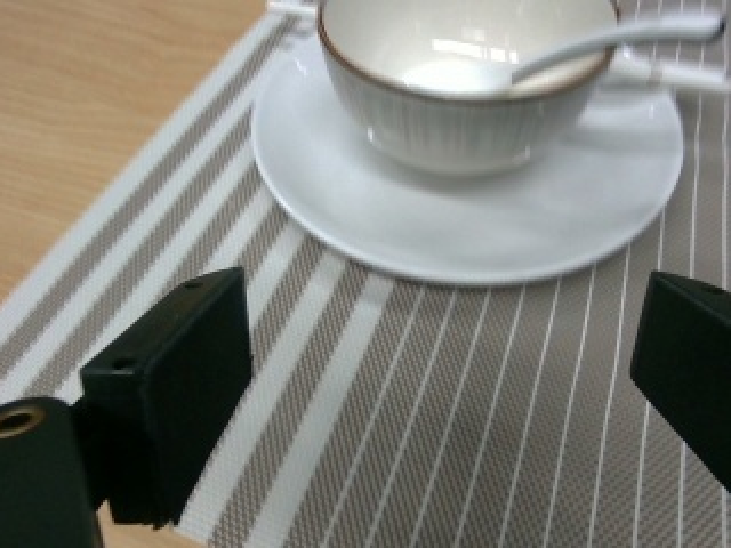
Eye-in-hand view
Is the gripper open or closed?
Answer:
The gripper is open, with its two fingers well apart.
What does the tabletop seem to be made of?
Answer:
Light wood
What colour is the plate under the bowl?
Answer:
The plate is white.
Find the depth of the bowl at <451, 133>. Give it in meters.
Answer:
0.177 metres
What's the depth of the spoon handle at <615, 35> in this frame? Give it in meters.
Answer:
0.164 metres
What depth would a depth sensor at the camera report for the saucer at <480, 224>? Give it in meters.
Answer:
0.214 metres
